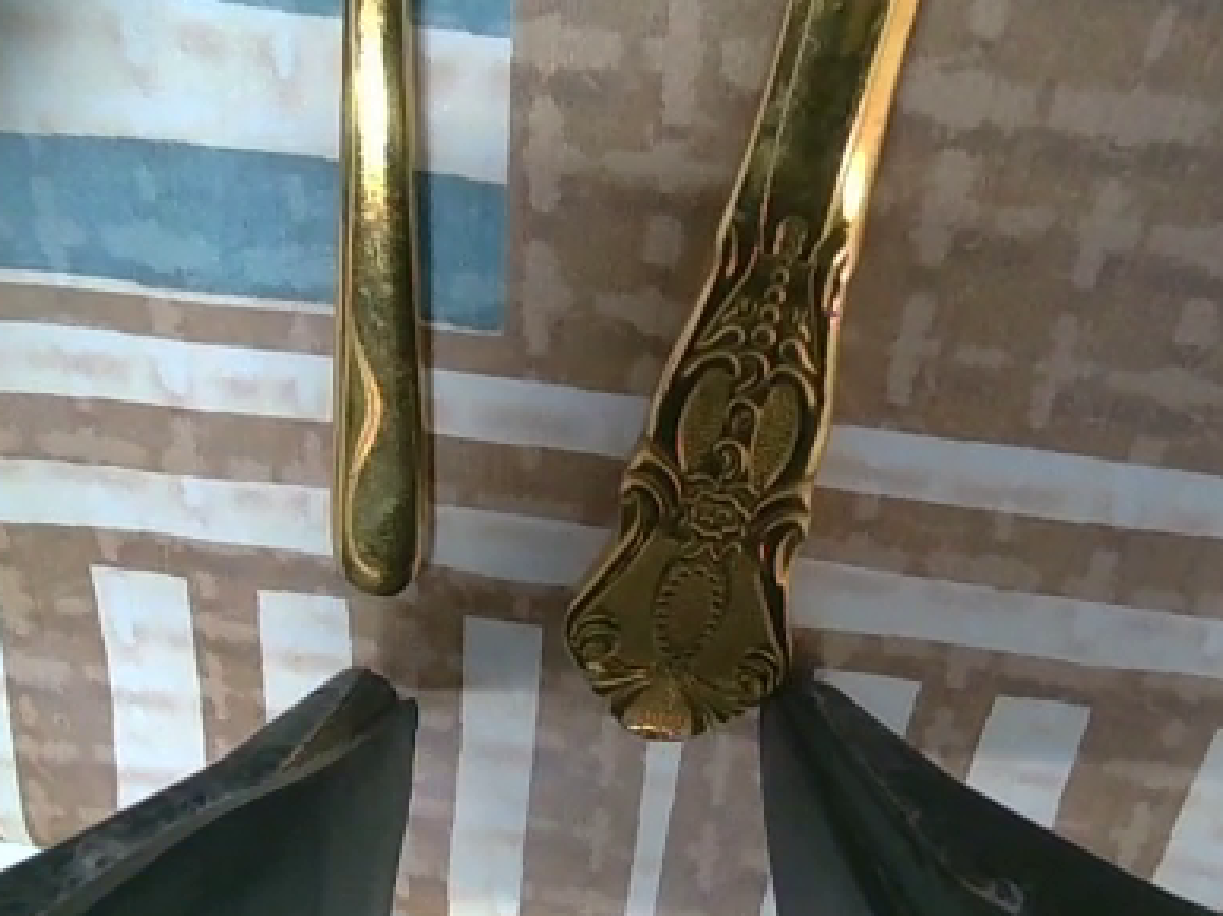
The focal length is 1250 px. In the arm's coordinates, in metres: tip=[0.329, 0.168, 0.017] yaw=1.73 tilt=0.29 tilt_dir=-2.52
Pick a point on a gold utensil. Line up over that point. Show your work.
Gold utensil: pixel (679, 622)
Going straight down, the gripper lands at: (582, 691)
Error right in the picture ~ 0.011 m
Error up in the picture ~ 0.012 m
Picture right, in the arm's axes = (cos(yaw), sin(yaw)) = (cos(1.73), sin(1.73)) = (-0.159, 0.987)
Picture up, in the arm's axes = (-sin(yaw), cos(yaw)) = (-0.987, -0.159)
Move = error right * picture right + error up * picture up = 0.011 * (-0.159, 0.987) + 0.012 * (-0.987, -0.159) = (-0.014, 0.009) m
Goal = tip + move = (0.329, 0.168) + (-0.014, 0.009) = (0.315, 0.177) m
Distance to move = sqrt((-0.014)**2 + 0.009**2) = 0.017 m
Already lined up (within 0.02 m)? 0.017 < 0.02, so yes
